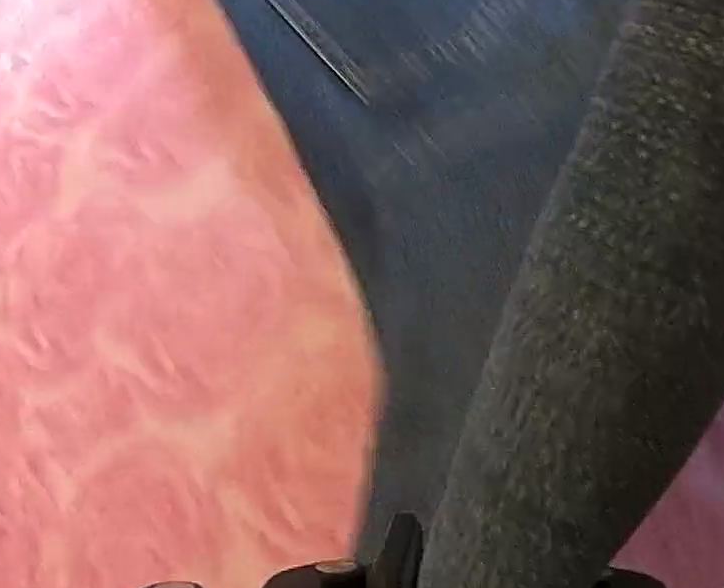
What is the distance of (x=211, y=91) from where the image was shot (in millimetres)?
466

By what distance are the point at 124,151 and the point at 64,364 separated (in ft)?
0.479

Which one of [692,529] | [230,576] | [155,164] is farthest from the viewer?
[155,164]

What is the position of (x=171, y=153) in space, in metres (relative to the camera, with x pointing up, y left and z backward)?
(0.090, 0.123, -0.465)

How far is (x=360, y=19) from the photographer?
39.3cm

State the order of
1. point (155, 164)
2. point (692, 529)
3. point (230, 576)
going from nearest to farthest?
point (692, 529) < point (230, 576) < point (155, 164)

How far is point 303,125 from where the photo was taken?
0.406 metres

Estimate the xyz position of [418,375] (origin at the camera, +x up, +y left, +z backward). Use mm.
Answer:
(-36, -25, -329)

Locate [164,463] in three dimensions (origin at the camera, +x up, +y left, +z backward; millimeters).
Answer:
(-92, 112, -400)

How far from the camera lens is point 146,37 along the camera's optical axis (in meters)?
0.516

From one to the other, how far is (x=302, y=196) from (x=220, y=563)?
0.655 feet

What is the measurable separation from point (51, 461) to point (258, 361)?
6.63 inches

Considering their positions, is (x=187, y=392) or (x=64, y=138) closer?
(x=187, y=392)

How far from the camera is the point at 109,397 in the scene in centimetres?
43.2

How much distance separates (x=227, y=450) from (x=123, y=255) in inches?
5.99

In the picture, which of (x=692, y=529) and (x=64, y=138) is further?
(x=64, y=138)

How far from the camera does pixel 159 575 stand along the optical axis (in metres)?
0.383

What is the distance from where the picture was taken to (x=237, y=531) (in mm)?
369

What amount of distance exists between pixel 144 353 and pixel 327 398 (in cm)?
12.9

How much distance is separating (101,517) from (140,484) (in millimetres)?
37

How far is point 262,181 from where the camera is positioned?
423 millimetres

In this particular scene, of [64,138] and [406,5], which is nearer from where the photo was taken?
[406,5]

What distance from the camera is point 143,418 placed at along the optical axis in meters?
0.416
